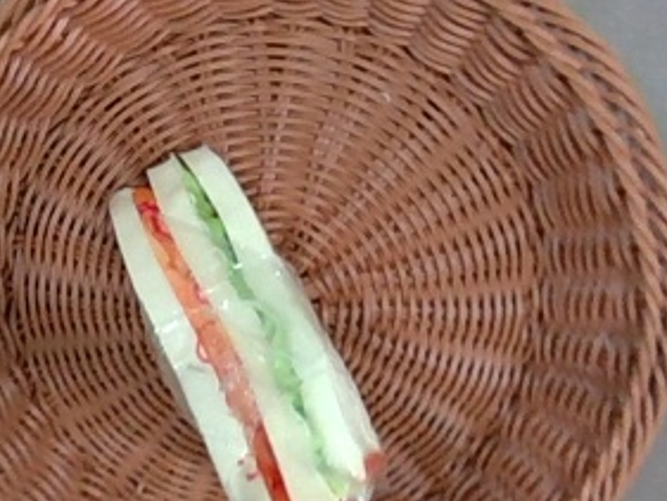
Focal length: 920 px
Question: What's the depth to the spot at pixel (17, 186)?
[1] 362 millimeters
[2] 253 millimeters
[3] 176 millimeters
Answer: 1

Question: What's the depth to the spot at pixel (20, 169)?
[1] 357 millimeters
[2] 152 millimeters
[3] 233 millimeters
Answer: 1

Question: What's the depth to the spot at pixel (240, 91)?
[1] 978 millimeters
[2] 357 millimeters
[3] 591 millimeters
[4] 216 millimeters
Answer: 2

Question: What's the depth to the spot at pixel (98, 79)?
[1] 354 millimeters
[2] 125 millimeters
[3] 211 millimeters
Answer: 1

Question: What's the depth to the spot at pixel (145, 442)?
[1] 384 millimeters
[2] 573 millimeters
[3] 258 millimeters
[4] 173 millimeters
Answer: 1

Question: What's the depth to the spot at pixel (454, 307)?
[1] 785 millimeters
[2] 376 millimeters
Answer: 2

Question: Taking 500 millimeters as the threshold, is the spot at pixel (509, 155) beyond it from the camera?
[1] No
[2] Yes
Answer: 1

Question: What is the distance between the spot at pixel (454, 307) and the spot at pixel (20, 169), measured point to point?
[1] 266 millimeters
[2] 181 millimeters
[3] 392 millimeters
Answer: 2

